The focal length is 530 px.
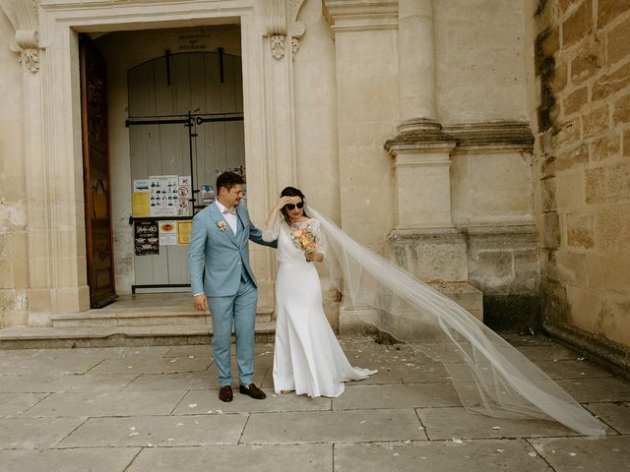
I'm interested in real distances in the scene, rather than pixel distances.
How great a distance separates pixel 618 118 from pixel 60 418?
533cm

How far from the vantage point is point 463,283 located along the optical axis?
20.2 ft

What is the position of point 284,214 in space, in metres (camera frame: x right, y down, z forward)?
(-0.27, -0.19, 4.73)

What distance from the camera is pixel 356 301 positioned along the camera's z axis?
507 cm

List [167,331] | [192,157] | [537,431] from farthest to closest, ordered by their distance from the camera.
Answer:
[192,157]
[167,331]
[537,431]

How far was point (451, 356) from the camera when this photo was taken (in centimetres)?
405

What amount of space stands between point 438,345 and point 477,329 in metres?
0.33

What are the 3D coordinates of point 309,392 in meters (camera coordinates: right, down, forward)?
(-0.04, 1.29, 4.40)

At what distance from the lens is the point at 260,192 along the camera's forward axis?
6.77m

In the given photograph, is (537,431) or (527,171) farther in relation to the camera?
(527,171)

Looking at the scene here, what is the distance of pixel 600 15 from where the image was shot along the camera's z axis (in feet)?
16.5

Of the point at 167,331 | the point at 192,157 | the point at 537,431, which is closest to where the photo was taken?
the point at 537,431

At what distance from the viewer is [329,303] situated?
6758 mm

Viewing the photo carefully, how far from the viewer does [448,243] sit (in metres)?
6.17

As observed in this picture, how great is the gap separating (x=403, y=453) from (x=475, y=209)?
12.9 ft

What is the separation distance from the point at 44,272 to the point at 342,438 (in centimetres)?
508

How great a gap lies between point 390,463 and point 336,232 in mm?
2182

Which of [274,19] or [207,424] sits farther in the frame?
[274,19]

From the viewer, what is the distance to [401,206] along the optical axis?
20.9 ft

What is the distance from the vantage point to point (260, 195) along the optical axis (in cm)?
677

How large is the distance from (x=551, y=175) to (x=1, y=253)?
6938 millimetres

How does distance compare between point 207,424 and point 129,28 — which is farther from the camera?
point 129,28

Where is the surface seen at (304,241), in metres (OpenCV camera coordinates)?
(-0.09, 0.05, 4.51)
